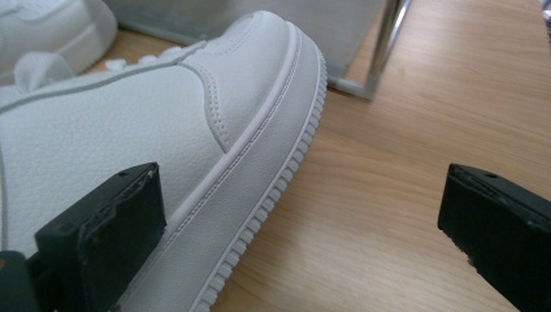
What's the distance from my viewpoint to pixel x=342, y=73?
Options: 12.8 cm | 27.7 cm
27.7 cm
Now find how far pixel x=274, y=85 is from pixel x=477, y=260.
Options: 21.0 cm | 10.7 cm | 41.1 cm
10.7 cm
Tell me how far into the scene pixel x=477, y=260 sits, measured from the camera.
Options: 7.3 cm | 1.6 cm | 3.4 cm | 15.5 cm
7.3 cm
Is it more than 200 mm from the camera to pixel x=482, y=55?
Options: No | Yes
Yes
